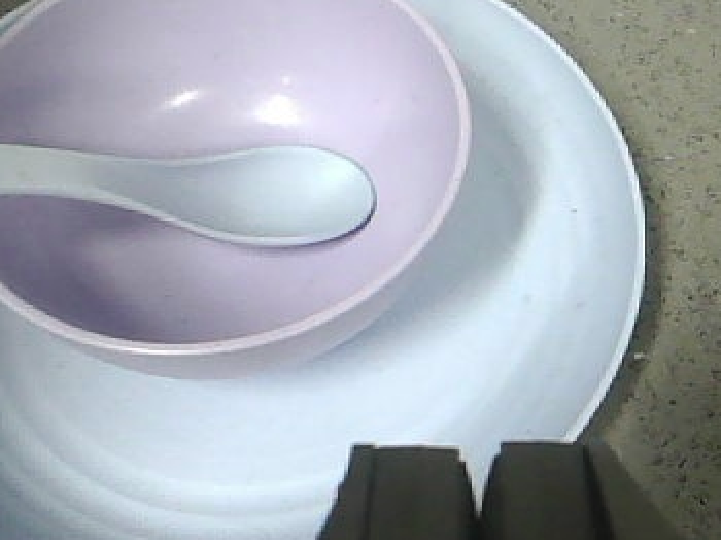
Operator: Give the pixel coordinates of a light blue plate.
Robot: column 520, row 322
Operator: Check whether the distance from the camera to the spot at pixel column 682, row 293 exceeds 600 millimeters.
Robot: nope
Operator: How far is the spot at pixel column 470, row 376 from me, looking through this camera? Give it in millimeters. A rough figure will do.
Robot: around 285 millimeters
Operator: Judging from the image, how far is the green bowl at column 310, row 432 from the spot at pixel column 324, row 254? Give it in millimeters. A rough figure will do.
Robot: This image doesn't seem to have a green bowl in it.
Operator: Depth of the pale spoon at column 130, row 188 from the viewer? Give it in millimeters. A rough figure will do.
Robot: around 280 millimeters
